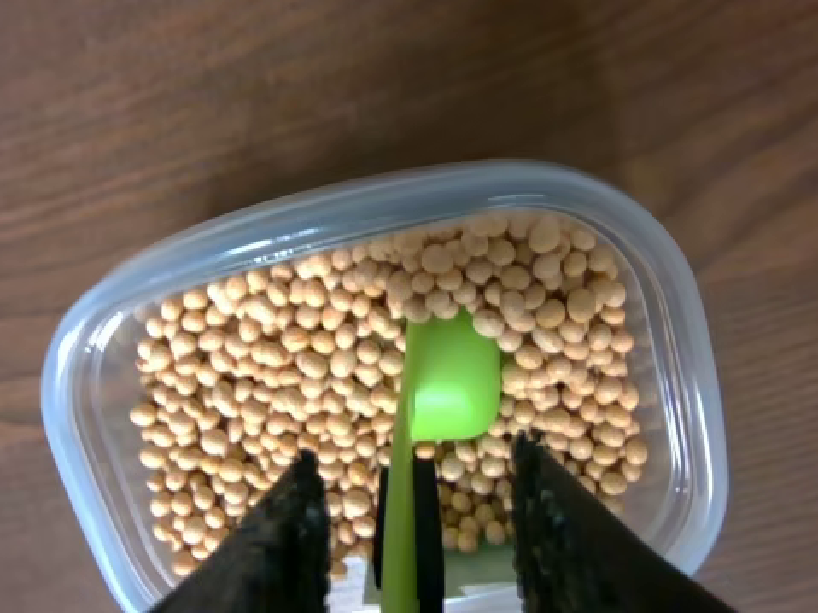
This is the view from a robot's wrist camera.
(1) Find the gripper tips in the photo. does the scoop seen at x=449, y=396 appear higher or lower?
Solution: higher
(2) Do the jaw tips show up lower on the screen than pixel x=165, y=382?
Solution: yes
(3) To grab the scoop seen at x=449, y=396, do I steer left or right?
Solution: right
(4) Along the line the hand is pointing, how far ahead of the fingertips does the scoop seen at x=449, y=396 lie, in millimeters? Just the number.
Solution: 44
